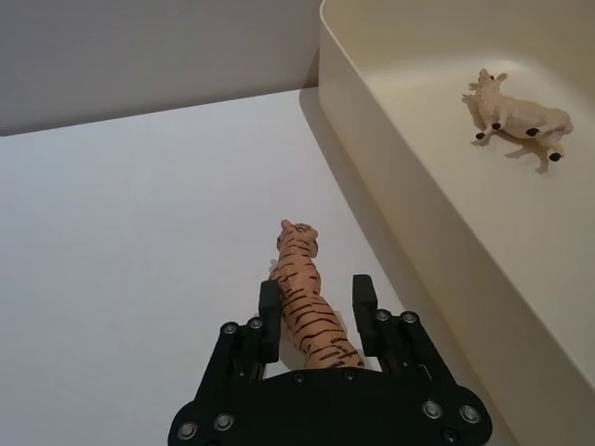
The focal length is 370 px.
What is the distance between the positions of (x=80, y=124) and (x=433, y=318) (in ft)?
0.878

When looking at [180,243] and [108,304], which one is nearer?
[108,304]

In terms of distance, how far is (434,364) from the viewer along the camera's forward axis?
0.133m

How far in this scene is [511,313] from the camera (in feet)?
0.480

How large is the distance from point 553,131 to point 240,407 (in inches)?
11.91

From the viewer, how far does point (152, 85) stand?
0.263m

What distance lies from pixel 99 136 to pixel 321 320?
201 millimetres

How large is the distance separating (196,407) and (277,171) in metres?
0.182

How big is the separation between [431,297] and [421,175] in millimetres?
77

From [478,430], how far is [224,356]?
8.6cm

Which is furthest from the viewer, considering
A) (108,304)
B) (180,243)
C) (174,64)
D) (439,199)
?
(174,64)

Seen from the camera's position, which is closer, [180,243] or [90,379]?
[90,379]

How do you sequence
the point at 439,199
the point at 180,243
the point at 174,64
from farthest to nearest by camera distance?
the point at 174,64 → the point at 180,243 → the point at 439,199

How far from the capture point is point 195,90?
27.9 cm

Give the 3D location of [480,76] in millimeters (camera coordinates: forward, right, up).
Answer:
(318, 161, 130)

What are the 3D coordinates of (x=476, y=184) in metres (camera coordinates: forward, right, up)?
(0.267, 0.132, 0.030)

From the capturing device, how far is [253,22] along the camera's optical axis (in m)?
0.252

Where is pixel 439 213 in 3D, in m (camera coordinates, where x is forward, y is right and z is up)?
(0.177, 0.069, 0.006)

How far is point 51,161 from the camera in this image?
0.772 ft

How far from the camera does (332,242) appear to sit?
236 millimetres

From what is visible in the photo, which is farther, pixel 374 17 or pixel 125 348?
pixel 374 17

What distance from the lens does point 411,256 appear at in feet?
0.737

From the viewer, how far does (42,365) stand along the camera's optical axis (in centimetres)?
17.4
